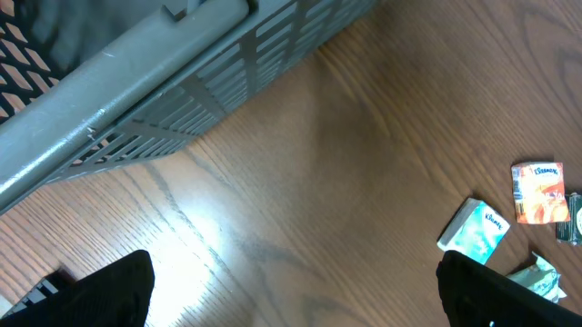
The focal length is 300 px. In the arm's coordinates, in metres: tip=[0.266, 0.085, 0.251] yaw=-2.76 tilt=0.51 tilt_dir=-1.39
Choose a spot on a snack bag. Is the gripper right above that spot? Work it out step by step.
Snack bag: at (538, 176)
Spot straight below the gripper: (268, 201)
Error right in the image: about 0.325 m
Error up in the image: about 0.031 m
Image right, in the arm's axes = (cos(yaw), sin(yaw)) = (cos(-2.76), sin(-2.76)) = (-0.928, -0.372)
Image up, in the arm's axes = (-sin(yaw), cos(yaw)) = (0.372, -0.928)
Move = error right * image right + error up * image up = 0.325 * (-0.928, -0.372) + 0.031 * (0.372, -0.928) = (-0.290, -0.150) m
New position = tip + move = (0.266, 0.085) + (-0.290, -0.150) = (-0.024, -0.065) m
Length of the move = sqrt((-0.290)^2 + (-0.150)^2) = 0.326 m
Lined up (within 0.02 m)? 0.326 >= 0.02, so no
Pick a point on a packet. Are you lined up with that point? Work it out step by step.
Packet: at (477, 227)
Spot straight below the gripper: (268, 201)
Error right in the image: about 0.247 m
Error up in the image: about -0.029 m
Image right, in the arm's axes = (cos(yaw), sin(yaw)) = (cos(-2.76), sin(-2.76)) = (-0.928, -0.372)
Image up, in the arm's axes = (-sin(yaw), cos(yaw)) = (0.372, -0.928)
Move = error right * image right + error up * image up = 0.247 * (-0.928, -0.372) + (-0.029) * (0.372, -0.928) = (-0.240, -0.065) m
New position = tip + move = (0.266, 0.085) + (-0.240, -0.065) = (0.026, 0.020) m
Length of the move = sqrt((-0.240)^2 + (-0.065)^2) = 0.249 m
Lined up (within 0.02 m)? 0.249 >= 0.02, so no
